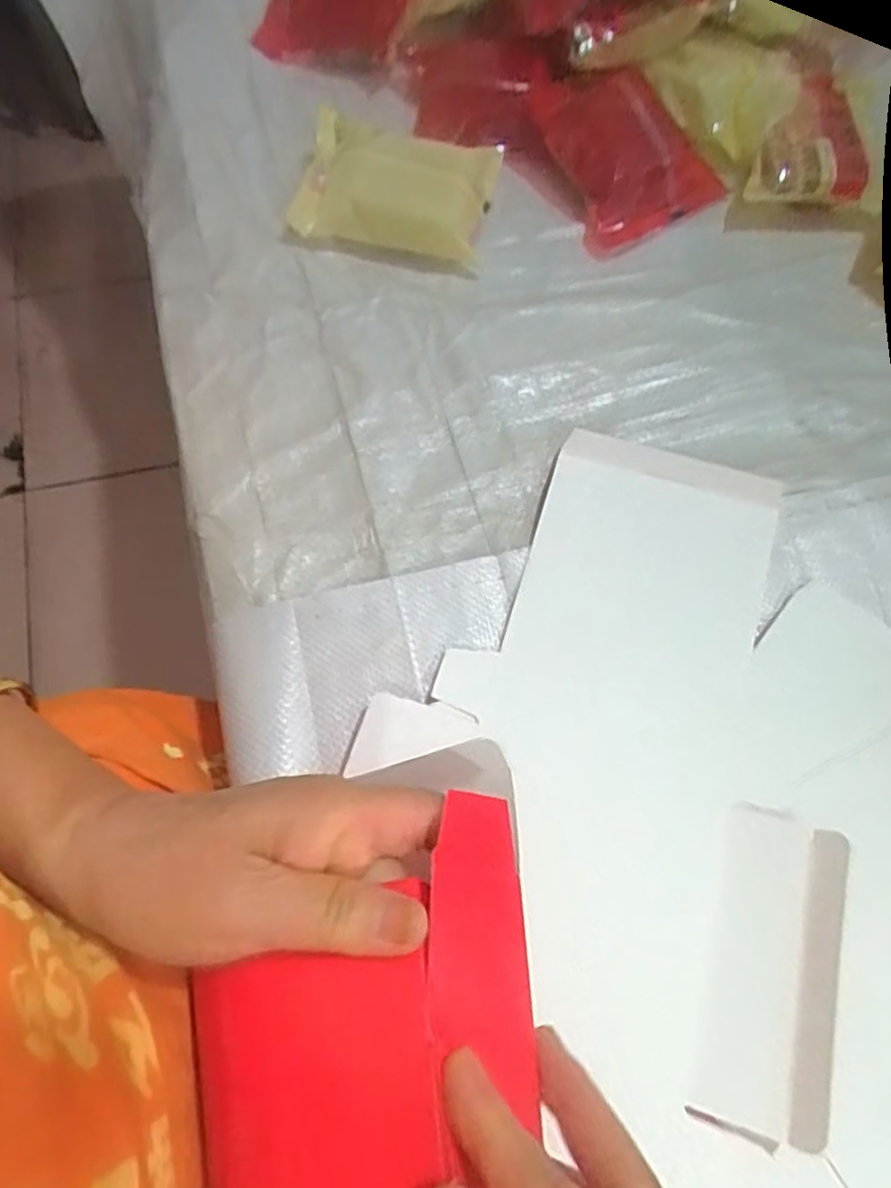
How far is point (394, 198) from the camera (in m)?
0.46
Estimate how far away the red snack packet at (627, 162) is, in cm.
47.7
